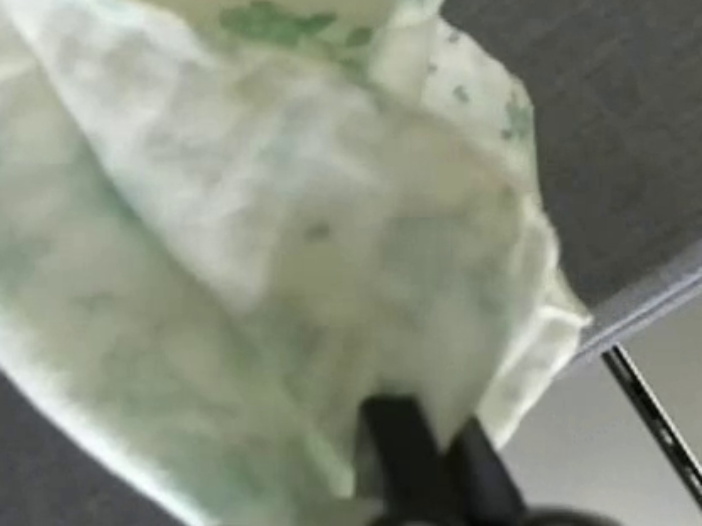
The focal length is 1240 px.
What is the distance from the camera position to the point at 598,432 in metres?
0.779

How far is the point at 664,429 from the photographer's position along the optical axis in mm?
763

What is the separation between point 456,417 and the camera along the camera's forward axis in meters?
0.164

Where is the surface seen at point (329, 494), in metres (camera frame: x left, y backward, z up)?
(0.003, -0.169, -0.032)

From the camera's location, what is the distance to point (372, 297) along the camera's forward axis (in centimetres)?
17.6

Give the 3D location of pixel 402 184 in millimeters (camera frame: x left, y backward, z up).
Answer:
(-7, -179, 11)

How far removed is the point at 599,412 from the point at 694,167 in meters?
0.322

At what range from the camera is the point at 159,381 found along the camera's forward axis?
0.174m

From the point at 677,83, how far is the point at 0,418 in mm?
348

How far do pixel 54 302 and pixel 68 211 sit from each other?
14 mm

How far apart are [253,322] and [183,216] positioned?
19mm

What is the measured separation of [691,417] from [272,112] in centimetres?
63.5

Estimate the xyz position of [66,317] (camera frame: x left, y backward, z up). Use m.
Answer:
(0.041, -0.177, -0.008)

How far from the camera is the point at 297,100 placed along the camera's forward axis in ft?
0.590

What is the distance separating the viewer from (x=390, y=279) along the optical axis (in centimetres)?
17.6

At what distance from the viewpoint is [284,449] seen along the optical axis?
17.1 centimetres

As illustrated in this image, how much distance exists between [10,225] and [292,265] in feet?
0.139

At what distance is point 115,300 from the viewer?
0.178 metres
